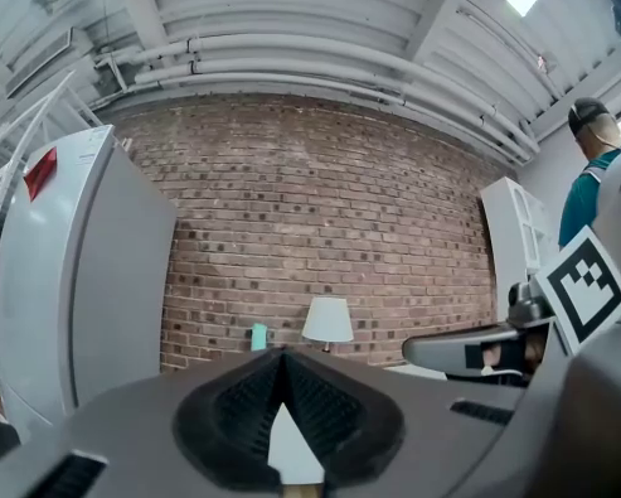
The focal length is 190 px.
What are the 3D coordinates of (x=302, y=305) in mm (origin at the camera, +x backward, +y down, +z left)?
(-880, 270, 32)

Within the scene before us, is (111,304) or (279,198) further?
(279,198)

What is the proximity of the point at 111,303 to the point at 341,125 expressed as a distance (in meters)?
1.563

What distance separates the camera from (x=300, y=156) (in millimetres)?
1074

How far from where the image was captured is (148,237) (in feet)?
1.843

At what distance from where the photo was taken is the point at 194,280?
79.5 centimetres

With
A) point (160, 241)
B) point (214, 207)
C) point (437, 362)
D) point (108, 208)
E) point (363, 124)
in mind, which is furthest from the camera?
point (363, 124)

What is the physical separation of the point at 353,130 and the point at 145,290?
151.7 centimetres

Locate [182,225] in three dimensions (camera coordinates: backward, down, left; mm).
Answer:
(-840, -132, 656)

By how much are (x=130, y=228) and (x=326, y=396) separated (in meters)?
0.724

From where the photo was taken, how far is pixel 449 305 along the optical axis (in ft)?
3.471

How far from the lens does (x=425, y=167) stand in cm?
129.0

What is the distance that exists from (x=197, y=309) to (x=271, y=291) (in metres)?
0.369

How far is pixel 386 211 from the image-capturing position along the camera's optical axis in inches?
43.45

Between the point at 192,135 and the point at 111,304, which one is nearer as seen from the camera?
the point at 111,304

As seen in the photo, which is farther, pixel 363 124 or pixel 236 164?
pixel 363 124

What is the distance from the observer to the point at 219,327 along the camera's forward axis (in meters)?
0.772

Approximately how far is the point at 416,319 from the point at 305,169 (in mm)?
1053

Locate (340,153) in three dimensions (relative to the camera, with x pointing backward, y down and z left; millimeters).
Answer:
(-1143, -601, -201)

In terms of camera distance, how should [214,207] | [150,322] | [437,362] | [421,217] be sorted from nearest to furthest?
[437,362] → [150,322] → [214,207] → [421,217]

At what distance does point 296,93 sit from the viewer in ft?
4.031

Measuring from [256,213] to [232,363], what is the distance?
36.35 inches

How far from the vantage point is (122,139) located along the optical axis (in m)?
0.863
